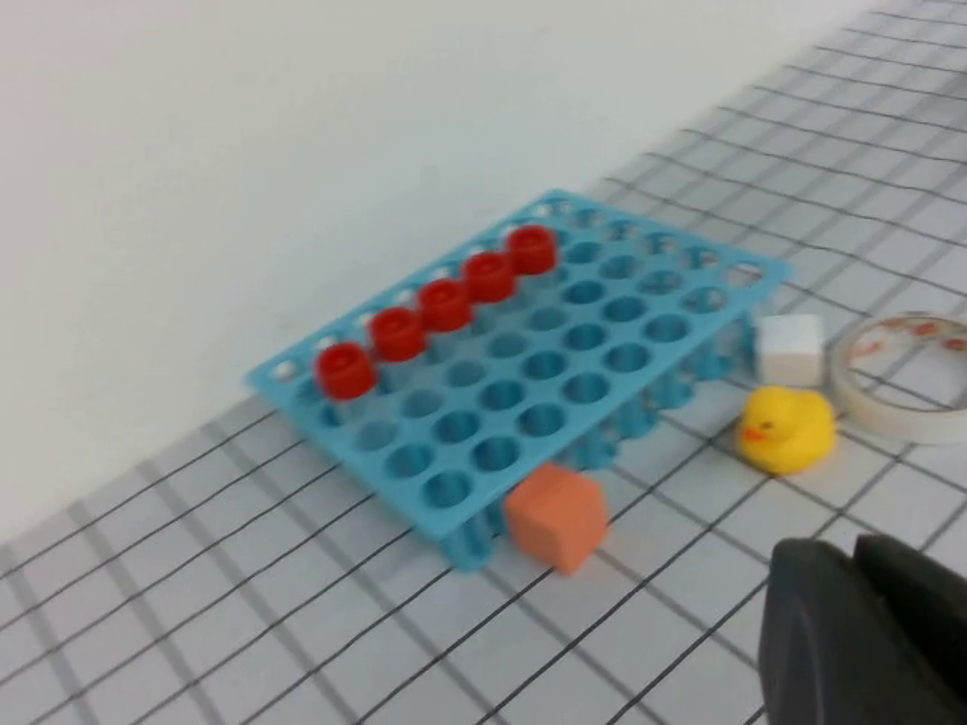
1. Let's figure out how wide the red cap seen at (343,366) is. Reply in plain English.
The true width of the red cap seen at (343,366) is 26 mm.
